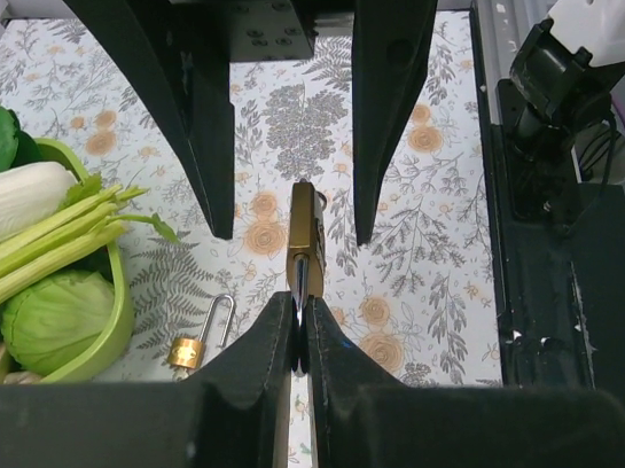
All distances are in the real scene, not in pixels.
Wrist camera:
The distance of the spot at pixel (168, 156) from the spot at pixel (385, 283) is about 12.1 inches.
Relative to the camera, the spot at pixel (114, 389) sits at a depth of 1.3 inches.
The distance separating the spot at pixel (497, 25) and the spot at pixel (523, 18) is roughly 1.5 inches.
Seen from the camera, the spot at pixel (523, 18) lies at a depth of 24.4 inches.
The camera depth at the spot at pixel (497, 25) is 24.3 inches.
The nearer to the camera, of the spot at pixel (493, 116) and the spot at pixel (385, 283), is the spot at pixel (385, 283).
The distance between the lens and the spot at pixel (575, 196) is 18.6 inches.
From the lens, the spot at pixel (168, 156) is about 21.7 inches away.
